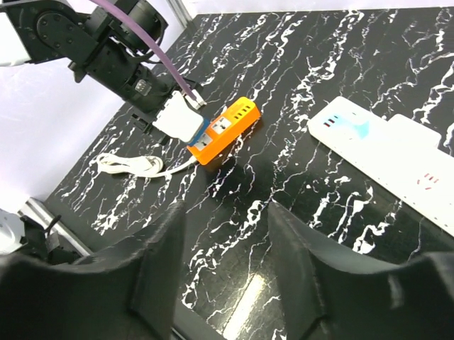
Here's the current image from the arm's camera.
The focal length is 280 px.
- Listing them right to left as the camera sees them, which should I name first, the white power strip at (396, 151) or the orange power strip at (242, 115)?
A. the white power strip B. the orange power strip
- A. the white power strip
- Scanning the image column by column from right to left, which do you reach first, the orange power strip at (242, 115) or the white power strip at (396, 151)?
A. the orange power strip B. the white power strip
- B. the white power strip
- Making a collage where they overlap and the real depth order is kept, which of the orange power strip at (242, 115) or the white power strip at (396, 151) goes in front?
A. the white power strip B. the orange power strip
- A. the white power strip
